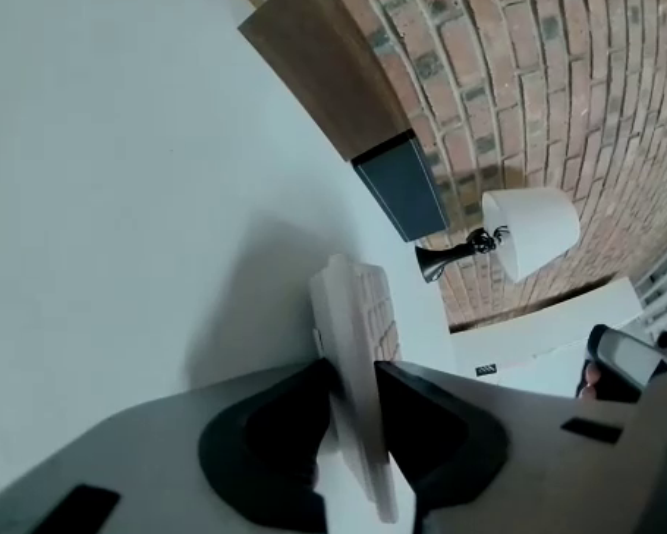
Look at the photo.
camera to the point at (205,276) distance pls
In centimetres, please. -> I'd say 10.0 centimetres.
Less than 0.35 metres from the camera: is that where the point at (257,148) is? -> Yes
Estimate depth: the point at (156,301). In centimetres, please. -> Close to 7.9 centimetres.
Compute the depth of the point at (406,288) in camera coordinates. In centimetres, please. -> Roughly 34.5 centimetres from the viewpoint.
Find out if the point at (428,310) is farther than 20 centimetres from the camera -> Yes
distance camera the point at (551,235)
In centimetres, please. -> That's 32.7 centimetres.
